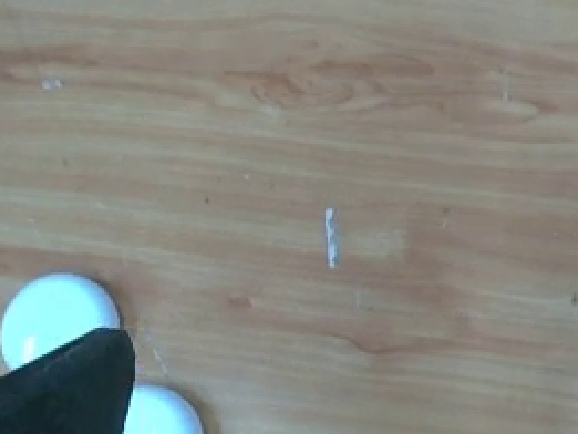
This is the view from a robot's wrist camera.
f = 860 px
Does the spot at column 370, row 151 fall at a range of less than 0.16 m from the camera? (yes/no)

no

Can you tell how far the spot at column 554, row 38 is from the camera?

0.378 m

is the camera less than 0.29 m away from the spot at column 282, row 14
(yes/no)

no

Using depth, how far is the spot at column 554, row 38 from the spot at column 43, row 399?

0.316 m

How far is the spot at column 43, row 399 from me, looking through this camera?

0.122 m

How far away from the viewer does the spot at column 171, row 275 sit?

0.390 m

